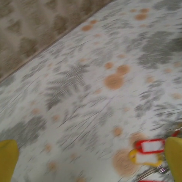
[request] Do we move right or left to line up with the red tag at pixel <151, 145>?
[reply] right
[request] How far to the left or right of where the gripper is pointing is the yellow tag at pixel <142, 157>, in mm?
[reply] 85 mm to the right
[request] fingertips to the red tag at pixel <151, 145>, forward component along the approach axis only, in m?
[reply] 0.110 m
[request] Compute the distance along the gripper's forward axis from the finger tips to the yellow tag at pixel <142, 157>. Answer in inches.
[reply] 3.8 in
